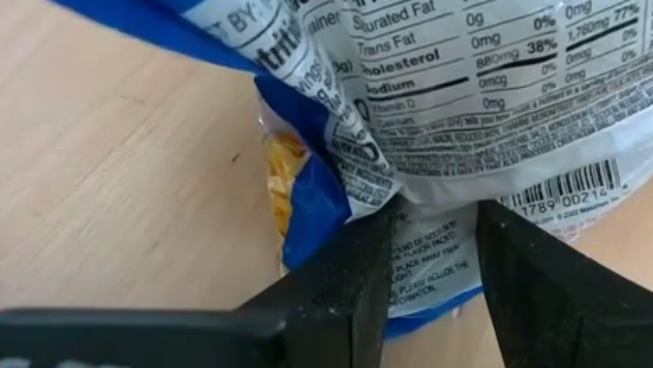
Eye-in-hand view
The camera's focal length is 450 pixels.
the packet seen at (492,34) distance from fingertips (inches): 2.1
